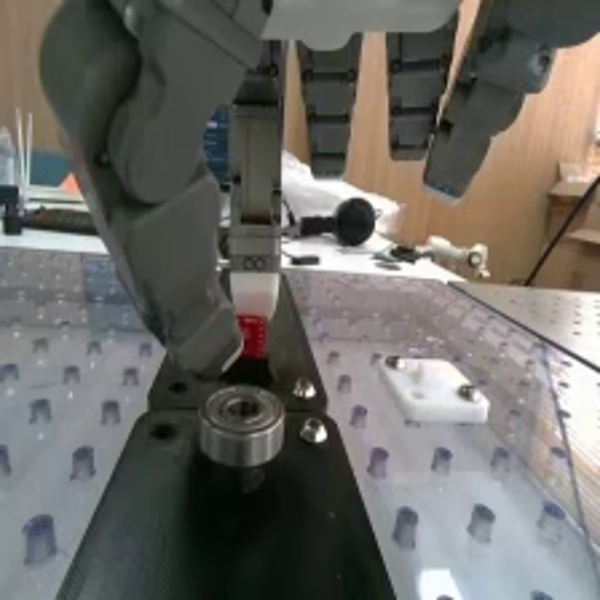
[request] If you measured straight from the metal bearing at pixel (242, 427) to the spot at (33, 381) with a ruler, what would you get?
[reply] 11.3 cm or so.
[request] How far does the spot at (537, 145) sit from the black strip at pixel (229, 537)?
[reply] Roughly 336.8 cm in a straight line.
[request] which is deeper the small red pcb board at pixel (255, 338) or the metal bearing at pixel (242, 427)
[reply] The small red pcb board sits farther back.
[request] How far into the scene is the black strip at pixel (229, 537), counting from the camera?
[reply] It's roughly 8.7 cm from the lens.
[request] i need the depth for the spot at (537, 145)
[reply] Looks like 278.0 cm.
